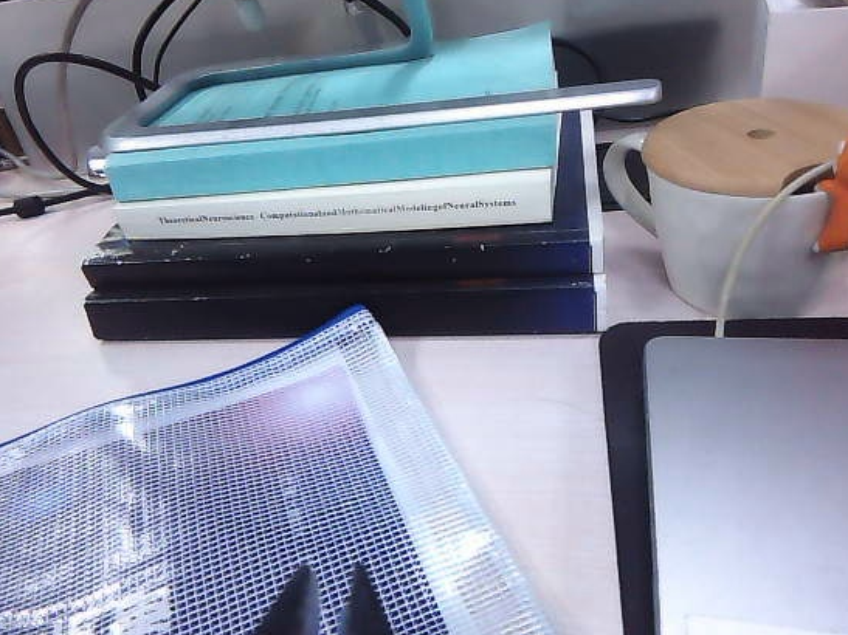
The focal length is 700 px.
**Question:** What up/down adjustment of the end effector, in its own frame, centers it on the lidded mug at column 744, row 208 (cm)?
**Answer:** down by 4.4

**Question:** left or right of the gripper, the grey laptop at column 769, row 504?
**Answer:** right

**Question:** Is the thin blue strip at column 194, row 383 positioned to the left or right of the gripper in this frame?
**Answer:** left

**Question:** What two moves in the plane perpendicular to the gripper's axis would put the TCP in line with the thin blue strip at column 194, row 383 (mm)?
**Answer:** left by 107; down by 151

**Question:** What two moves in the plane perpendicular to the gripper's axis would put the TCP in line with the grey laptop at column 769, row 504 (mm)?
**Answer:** right by 125; down by 94

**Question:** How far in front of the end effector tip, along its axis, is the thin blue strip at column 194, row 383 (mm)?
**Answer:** 231

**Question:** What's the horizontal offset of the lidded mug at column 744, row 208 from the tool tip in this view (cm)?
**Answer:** right by 15.1

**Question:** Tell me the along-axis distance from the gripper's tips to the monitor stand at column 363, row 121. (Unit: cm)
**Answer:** 31.2

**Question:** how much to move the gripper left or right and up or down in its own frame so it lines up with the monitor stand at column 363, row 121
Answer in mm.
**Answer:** left by 20; down by 35

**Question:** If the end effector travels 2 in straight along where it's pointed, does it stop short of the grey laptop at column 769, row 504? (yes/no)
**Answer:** yes

